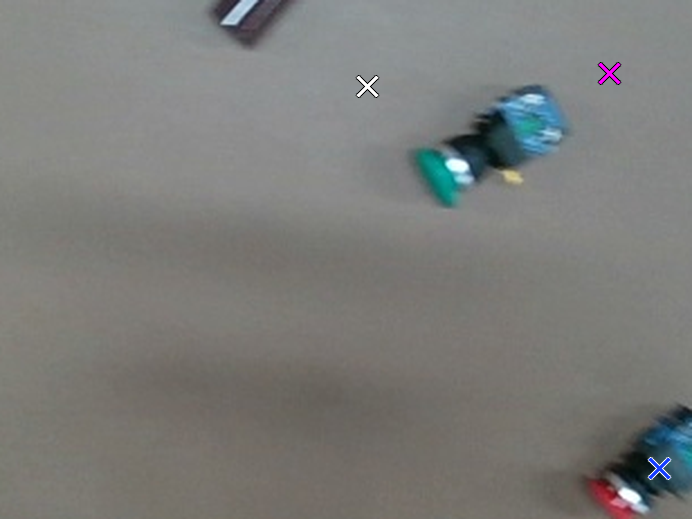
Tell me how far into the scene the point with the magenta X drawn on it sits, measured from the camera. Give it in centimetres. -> 50.6 centimetres
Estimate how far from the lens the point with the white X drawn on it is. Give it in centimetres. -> 49.9 centimetres
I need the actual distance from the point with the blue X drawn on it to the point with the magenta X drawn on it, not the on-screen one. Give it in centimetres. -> 23.3 centimetres
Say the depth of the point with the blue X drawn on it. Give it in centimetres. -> 52.6 centimetres
